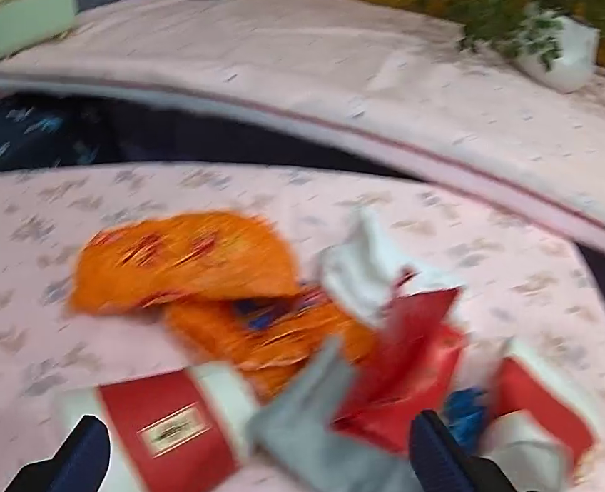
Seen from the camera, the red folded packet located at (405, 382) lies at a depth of 0.199 metres.
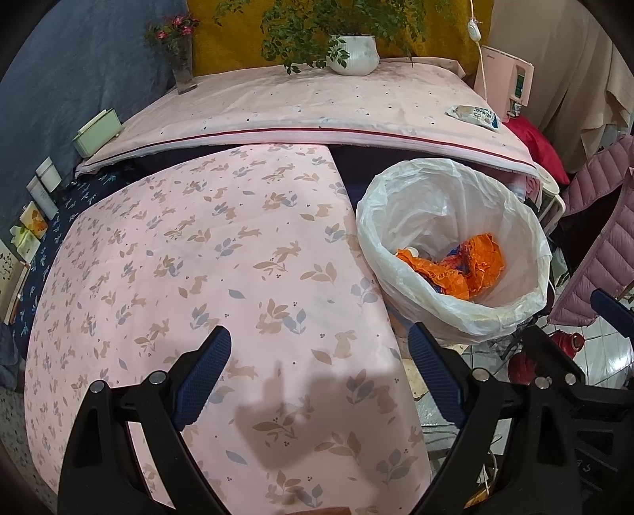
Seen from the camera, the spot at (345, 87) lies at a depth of 0.494 metres.
